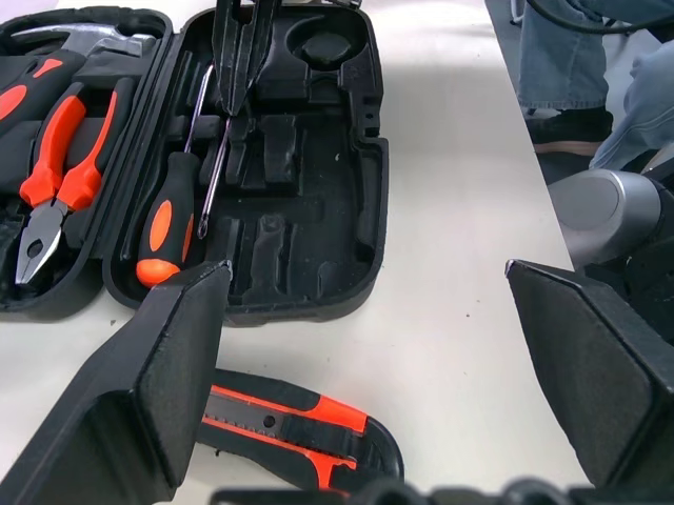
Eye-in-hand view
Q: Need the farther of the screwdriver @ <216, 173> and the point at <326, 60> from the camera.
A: point at <326, 60>
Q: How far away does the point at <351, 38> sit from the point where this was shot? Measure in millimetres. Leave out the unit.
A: 304
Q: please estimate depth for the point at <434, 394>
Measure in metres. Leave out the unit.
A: 0.194
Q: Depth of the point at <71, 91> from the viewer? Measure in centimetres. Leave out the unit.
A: 26.9
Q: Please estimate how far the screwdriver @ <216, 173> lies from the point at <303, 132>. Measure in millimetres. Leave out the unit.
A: 64
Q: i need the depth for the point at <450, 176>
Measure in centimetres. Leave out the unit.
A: 25.9
